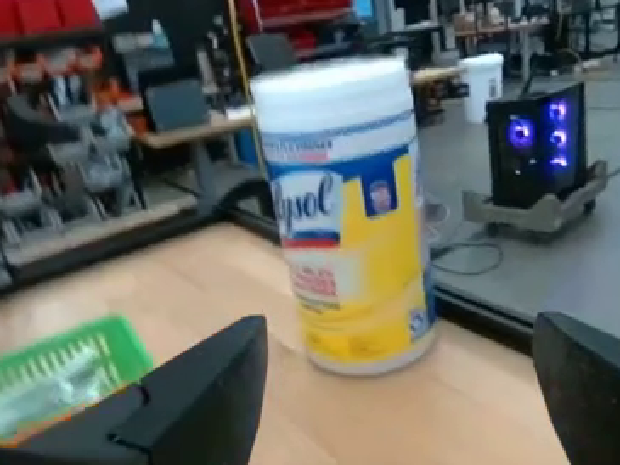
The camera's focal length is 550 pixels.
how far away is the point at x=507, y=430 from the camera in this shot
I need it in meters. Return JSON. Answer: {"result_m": 0.31}
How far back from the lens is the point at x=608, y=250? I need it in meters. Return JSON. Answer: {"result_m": 2.31}
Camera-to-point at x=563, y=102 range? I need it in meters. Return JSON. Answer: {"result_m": 2.58}
